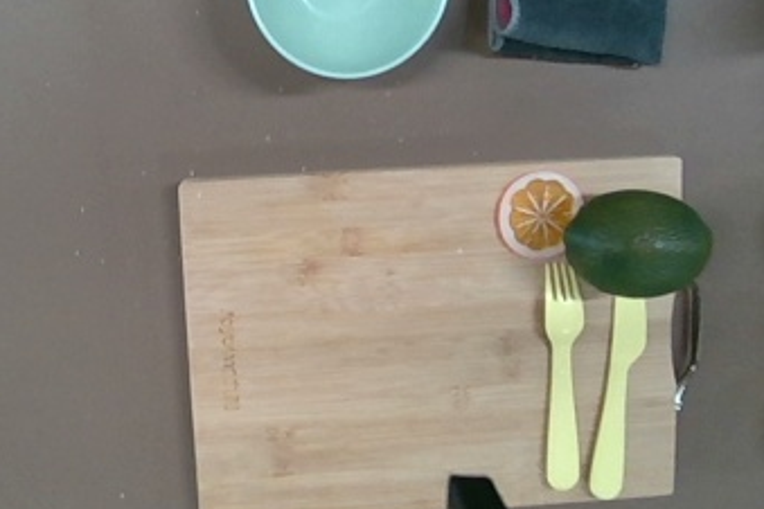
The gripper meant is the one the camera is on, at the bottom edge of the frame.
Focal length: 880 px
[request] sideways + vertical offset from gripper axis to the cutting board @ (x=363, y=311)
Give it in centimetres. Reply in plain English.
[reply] Move 8.5 centimetres to the right and 7.4 centimetres down.
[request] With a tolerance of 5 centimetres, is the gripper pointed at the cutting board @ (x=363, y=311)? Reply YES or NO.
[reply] NO.
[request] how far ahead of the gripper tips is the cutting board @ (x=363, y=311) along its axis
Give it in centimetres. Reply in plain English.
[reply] Looks like 40.2 centimetres.
